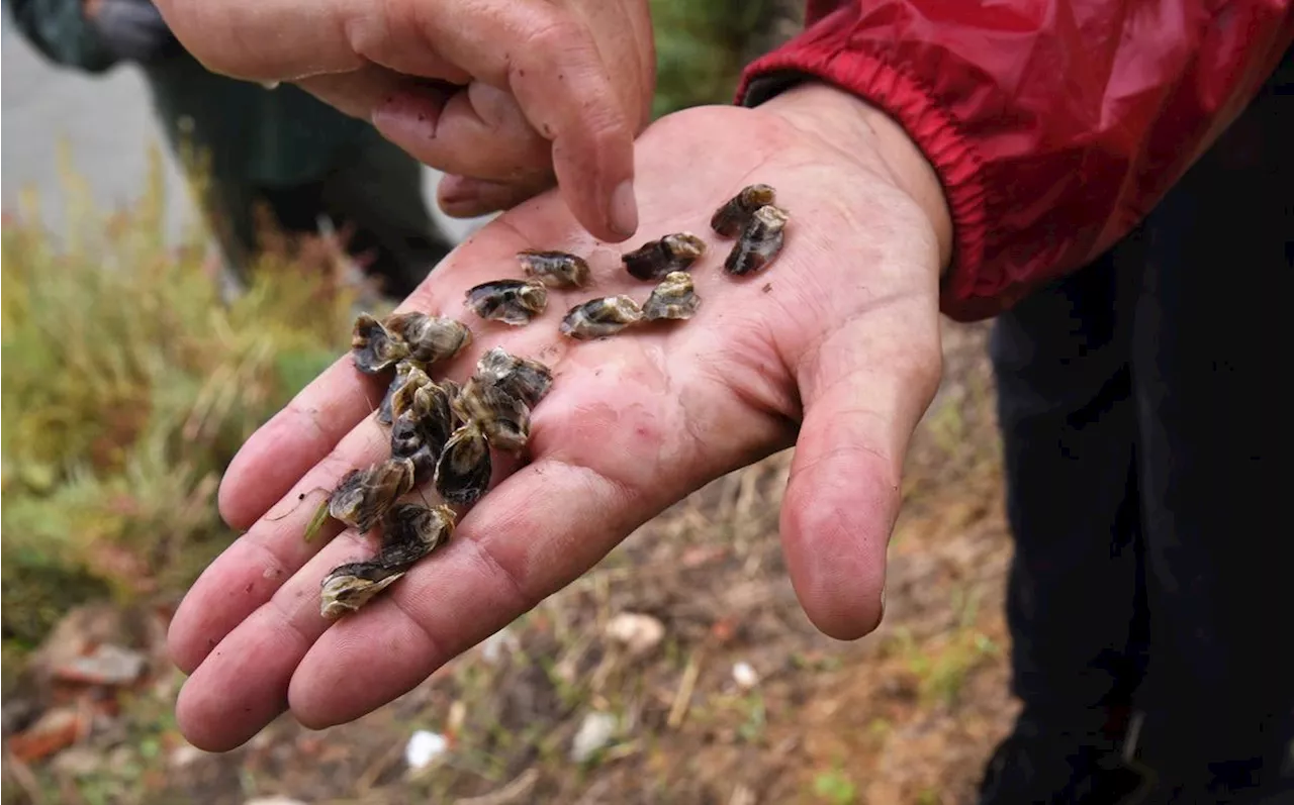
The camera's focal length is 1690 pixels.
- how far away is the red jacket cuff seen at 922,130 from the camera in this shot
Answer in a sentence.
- The red jacket cuff seen at 922,130 lies at roughly 343mm from the camera.
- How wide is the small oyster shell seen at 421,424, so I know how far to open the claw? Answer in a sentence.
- A grasp on the small oyster shell seen at 421,424 requires a jaw opening of about 12mm.
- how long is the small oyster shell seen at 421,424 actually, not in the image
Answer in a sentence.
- The real-world length of the small oyster shell seen at 421,424 comes to approximately 22mm.
